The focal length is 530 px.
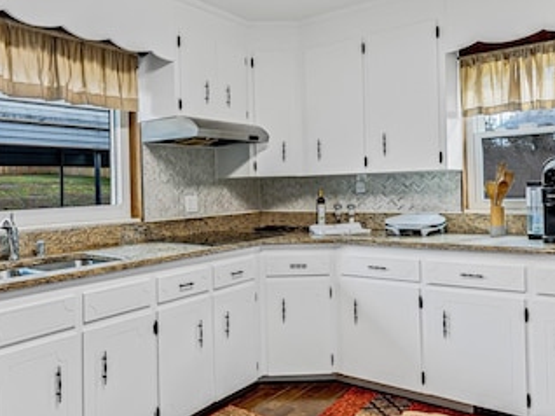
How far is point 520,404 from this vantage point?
9.78ft

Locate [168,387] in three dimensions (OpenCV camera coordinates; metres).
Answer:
(-0.57, 0.91, 2.68)

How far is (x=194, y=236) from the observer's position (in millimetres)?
3637

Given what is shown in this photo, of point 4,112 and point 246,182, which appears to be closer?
point 4,112

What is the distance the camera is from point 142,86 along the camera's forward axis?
3.27 meters

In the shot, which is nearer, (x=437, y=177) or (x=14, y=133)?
(x=14, y=133)

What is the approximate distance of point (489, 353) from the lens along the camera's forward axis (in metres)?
3.05

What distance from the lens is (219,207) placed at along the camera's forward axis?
158 inches

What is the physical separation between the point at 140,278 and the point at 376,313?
1.51m

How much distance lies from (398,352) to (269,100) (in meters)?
1.90

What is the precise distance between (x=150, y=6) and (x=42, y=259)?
1602 millimetres

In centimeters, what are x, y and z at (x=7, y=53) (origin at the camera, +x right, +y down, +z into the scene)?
(-134, -77, 244)

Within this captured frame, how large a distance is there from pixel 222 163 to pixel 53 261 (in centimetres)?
168

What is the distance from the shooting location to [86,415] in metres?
2.23

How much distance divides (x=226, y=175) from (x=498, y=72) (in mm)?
1886

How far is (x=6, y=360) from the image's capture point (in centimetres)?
191

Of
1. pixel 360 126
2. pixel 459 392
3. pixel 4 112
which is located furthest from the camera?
pixel 360 126

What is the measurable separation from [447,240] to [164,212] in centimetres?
174

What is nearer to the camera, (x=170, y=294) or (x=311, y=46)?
(x=170, y=294)

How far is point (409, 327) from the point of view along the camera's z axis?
10.7ft

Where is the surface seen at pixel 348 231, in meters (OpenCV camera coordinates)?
(0.44, 0.15, 3.64)

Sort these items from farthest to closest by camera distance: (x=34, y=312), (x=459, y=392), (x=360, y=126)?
(x=360, y=126) > (x=459, y=392) > (x=34, y=312)

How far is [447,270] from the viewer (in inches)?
123
